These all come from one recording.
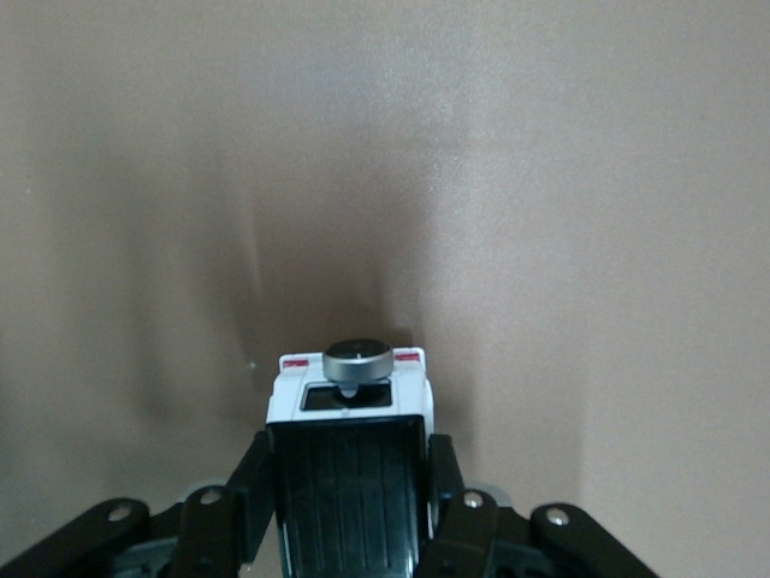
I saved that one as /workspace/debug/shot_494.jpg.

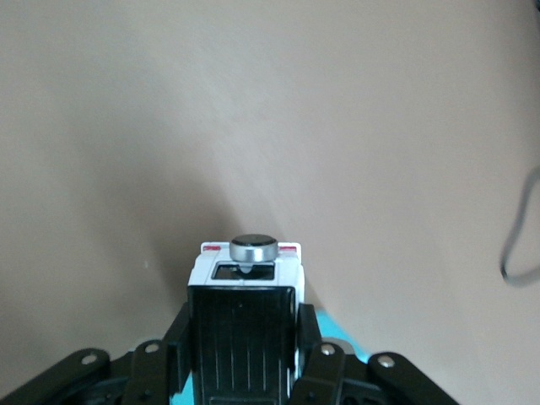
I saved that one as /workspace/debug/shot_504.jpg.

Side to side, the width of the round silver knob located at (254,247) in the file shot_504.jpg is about 2 centimetres.
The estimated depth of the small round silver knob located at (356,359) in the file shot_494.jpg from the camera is 14 centimetres.
